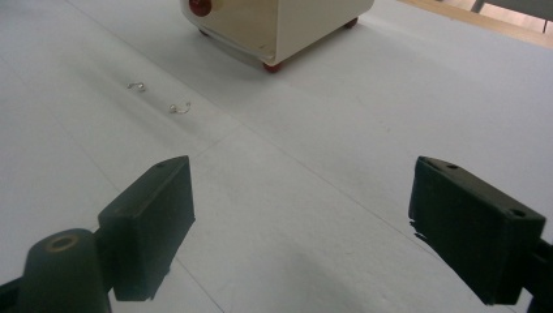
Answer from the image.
The camera depth at point (208, 129) is 21 centimeters.
For point (412, 157) versus point (389, 104), closer to the camera is point (412, 157).
Measured from the camera, point (519, 164) is 20 centimeters away.
The photo places the box near (294, 22) at a depth of 22 centimeters.
From the lens, point (133, 47) is about 27 centimeters away.
Of point (354, 118) and point (514, 288), the shallower in depth is point (514, 288).
